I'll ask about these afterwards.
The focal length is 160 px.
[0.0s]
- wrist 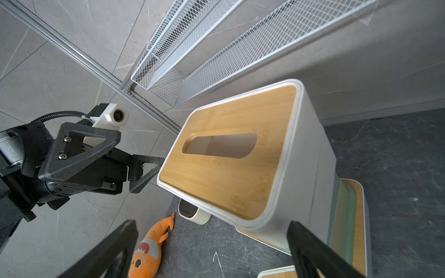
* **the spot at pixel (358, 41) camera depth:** 274 millimeters
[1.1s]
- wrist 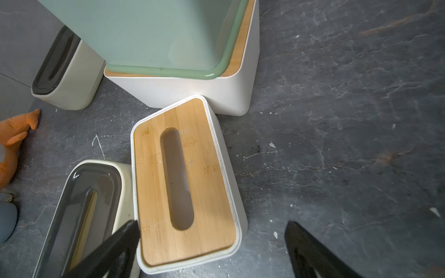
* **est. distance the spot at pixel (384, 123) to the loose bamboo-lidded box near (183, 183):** 251 millimeters
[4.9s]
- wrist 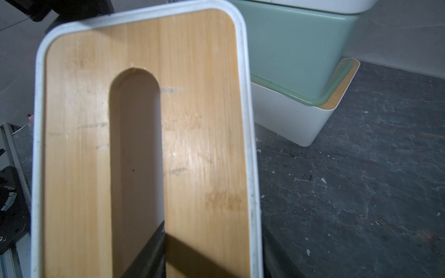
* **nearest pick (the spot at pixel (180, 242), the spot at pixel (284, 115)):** The spot at pixel (180, 242)
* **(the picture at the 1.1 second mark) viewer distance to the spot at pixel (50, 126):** 406 millimeters
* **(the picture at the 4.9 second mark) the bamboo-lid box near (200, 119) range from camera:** 80 millimeters
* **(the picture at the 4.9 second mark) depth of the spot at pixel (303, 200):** 244 millimeters
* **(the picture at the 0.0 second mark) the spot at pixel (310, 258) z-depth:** 75 millimeters
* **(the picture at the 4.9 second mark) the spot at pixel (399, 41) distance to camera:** 350 millimeters
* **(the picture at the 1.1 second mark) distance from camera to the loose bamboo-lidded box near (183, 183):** 189 millimeters
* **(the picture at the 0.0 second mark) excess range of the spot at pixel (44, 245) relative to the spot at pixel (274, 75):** 120 millimeters
